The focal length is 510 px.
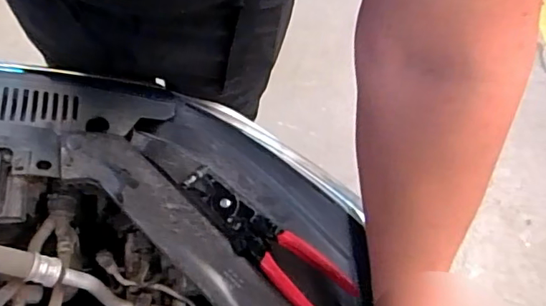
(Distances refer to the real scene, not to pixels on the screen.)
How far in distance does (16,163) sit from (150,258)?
0.717ft

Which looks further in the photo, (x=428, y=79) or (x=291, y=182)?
(x=291, y=182)

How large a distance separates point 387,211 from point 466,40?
16.8 cm

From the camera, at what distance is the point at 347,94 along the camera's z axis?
1801 millimetres

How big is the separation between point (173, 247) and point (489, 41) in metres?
0.385

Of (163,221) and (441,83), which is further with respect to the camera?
(163,221)

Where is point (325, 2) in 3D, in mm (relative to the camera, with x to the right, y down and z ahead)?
(191, -559, 1919)

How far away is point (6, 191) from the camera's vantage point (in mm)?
569

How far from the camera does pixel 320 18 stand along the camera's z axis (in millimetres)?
1892

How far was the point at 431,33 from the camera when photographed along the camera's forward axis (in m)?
0.305

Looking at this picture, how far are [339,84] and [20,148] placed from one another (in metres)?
1.382

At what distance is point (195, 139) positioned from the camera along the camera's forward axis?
0.659m

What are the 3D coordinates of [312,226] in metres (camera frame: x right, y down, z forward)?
(0.044, 0.085, 0.608)

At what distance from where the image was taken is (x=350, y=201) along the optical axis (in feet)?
2.131

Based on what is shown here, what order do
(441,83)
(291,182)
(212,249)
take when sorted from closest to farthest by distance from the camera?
(441,83), (212,249), (291,182)

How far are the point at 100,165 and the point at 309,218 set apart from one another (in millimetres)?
256

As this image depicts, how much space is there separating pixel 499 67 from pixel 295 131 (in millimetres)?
1385

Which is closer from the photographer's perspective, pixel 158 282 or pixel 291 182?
pixel 291 182

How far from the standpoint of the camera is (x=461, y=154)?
13.82 inches

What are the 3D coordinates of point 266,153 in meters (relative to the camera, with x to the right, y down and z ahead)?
(-0.009, 0.000, 0.663)

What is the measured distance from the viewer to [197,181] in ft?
1.973

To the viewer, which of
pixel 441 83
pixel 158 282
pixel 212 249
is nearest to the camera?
pixel 441 83

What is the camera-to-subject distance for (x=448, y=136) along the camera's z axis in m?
0.347
